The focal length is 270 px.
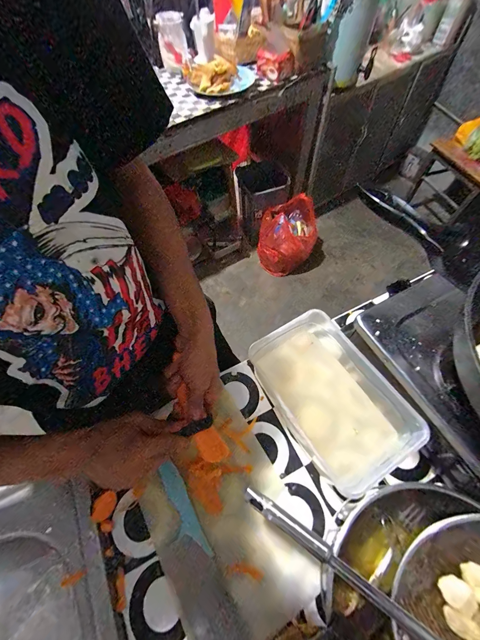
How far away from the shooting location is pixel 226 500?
0.396m

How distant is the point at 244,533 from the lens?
14.89 inches

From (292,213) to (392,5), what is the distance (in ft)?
3.224

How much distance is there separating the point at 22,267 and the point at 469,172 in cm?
183.0

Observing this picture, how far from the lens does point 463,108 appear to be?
4.967ft

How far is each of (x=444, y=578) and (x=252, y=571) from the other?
0.223 m

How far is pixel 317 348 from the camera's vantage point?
0.490m

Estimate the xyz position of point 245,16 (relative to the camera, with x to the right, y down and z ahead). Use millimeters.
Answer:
(20, -1178, 1046)

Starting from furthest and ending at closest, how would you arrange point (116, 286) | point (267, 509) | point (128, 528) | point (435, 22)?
point (435, 22) → point (128, 528) → point (267, 509) → point (116, 286)

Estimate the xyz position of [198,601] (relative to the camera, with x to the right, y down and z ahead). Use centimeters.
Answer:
(-5.3, 36.1, 34.6)

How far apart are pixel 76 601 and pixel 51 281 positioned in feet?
1.368

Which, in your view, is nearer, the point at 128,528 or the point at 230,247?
the point at 128,528

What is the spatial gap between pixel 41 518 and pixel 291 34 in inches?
57.38

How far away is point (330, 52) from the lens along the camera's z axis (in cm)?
100.8

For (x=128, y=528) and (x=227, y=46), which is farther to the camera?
(x=227, y=46)

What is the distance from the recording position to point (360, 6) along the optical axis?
88.7 centimetres

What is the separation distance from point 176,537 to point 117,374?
247 millimetres

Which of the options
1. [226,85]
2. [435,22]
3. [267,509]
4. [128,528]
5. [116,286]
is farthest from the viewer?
[435,22]

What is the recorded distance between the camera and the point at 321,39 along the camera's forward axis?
1.006 metres

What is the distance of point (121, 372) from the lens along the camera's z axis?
1.149 ft

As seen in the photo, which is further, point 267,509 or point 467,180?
point 467,180

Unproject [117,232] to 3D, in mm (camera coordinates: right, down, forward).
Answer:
(-117, -84, 258)

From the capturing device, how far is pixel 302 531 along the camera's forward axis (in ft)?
1.000
